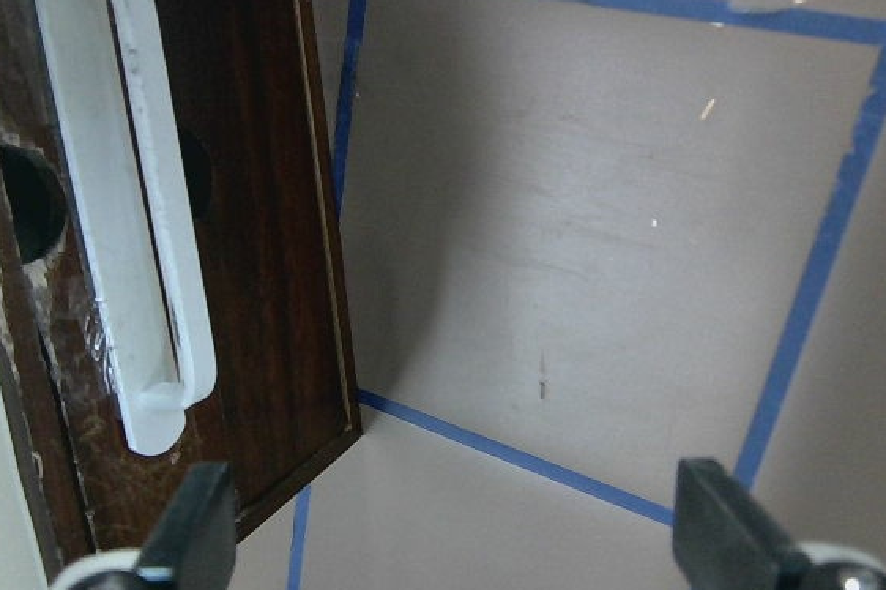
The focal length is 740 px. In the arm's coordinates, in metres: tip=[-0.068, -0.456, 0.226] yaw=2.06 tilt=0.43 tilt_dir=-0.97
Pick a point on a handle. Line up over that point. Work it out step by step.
Handle: at (156, 322)
Where the gripper would land: (624, 268)
Offset right in the image ~ -0.152 m
Offset up in the image ~ -0.003 m
Image right, in the arm's axes = (cos(yaw), sin(yaw)) = (cos(2.06), sin(2.06)) = (-0.470, 0.883)
Image up, in the arm's axes = (-sin(yaw), cos(yaw)) = (-0.883, -0.470)
Move = offset right * image right + offset up * image up = -0.152 * (-0.470, 0.883) + (-0.003) * (-0.883, -0.470) = (0.074, -0.133) m
New position = tip + move = (-0.068, -0.456) + (0.074, -0.133) = (0.006, -0.589) m
Length of the move = sqrt(0.074**2 + (-0.133)**2) = 0.152 m
Already lined up (within 0.02 m)? 0.152 >= 0.02, so no
